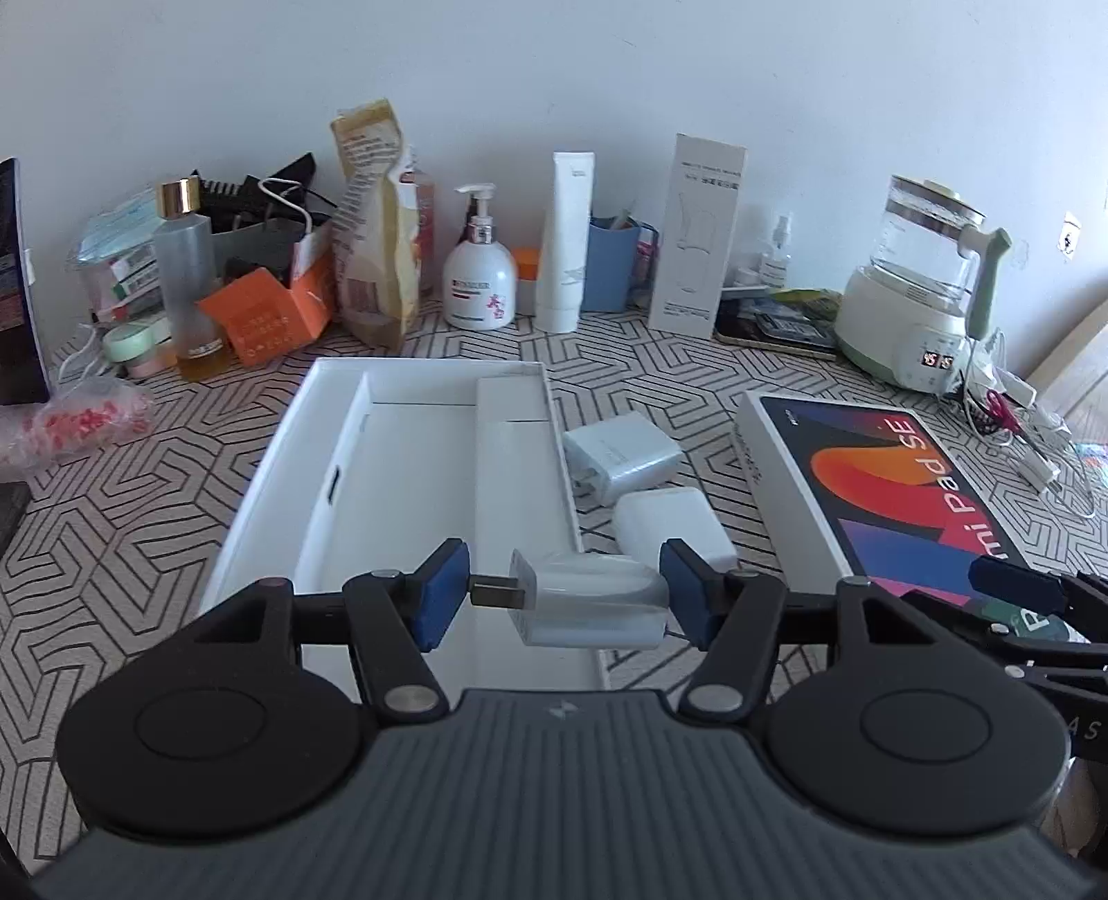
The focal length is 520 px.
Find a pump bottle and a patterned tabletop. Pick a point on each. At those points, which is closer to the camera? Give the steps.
Pump bottle: pixel (480, 277), depth ~ 48.0 cm
Patterned tabletop: pixel (139, 499), depth ~ 26.2 cm
Comparison: 26.2 < 48.0
Closer: patterned tabletop
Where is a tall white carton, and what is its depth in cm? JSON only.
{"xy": [700, 236], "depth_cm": 48.9}
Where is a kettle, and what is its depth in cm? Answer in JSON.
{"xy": [922, 277], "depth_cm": 45.3}
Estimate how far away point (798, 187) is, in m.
0.568
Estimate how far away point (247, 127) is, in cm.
46.0
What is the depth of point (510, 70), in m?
0.477
